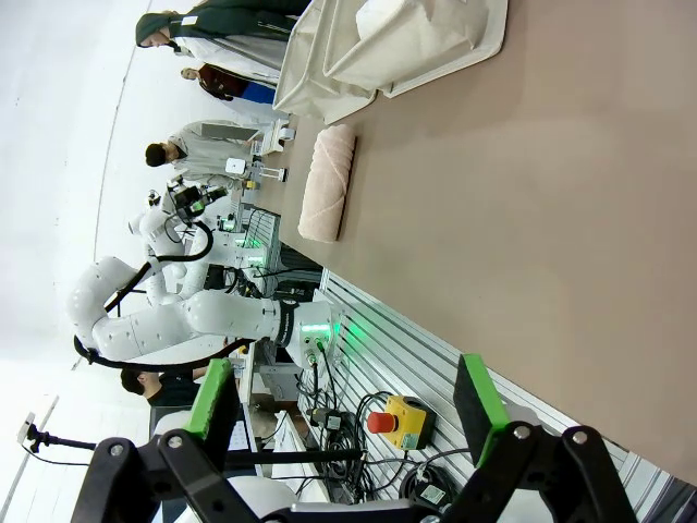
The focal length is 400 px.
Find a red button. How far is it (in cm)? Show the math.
Position in the image: (377, 422)
Edges: (367, 422), (398, 422)
Apparent size = 398 - 367 = 31 px
Real size ~ 5.1 cm
Depth = focal length * real size / apparent size = 400 * 5.1 / 31 = 65.8 cm
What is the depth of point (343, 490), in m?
0.83
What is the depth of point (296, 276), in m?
2.07
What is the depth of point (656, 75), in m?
0.20
